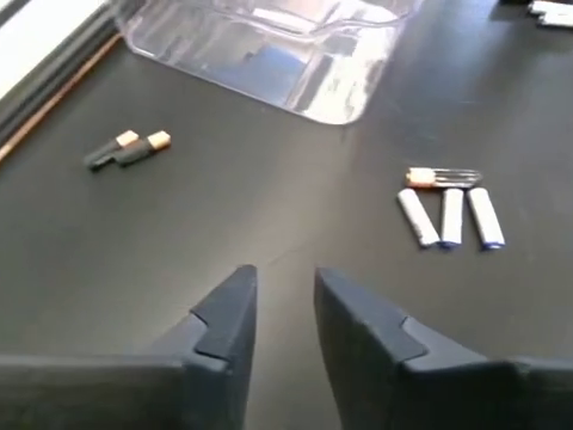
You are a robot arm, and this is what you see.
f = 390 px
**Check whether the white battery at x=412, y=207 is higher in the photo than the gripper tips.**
Yep.

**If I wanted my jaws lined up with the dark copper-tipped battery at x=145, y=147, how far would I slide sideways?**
Left 95 millimetres.

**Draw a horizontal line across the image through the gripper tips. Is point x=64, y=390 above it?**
Nope.

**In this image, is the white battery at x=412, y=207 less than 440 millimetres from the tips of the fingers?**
Yep.

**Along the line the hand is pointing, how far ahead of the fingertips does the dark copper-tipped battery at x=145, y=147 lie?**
211 millimetres.

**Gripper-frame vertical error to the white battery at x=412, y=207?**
Down 31 millimetres.

